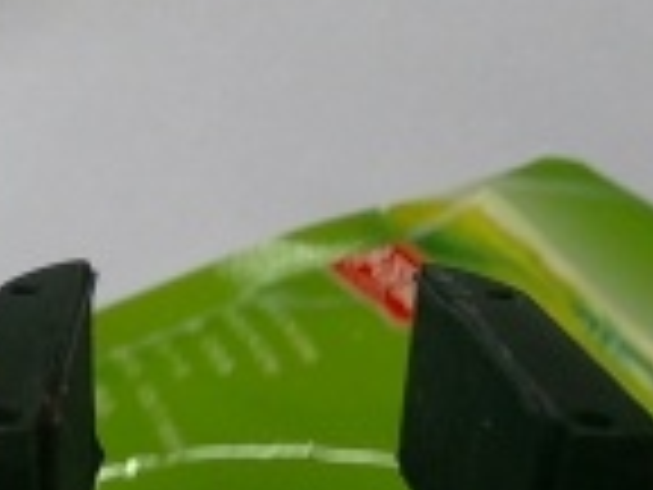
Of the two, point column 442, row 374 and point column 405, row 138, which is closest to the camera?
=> point column 442, row 374
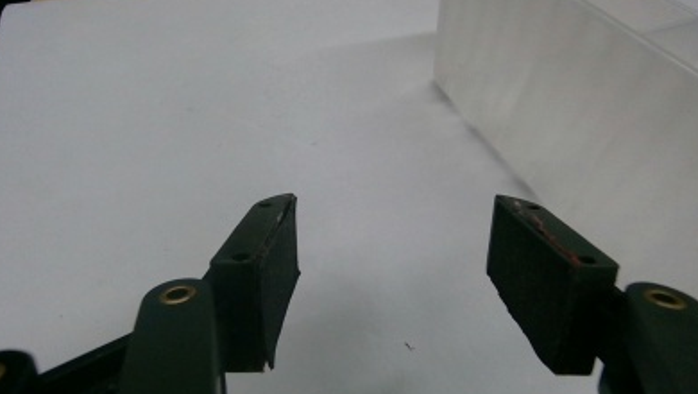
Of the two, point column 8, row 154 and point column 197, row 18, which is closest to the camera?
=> point column 8, row 154
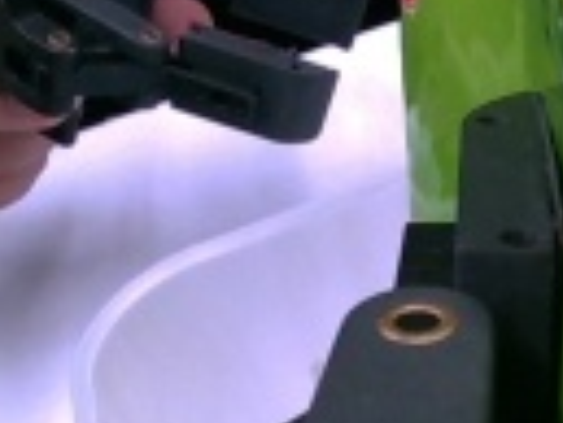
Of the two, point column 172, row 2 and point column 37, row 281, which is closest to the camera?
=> point column 172, row 2
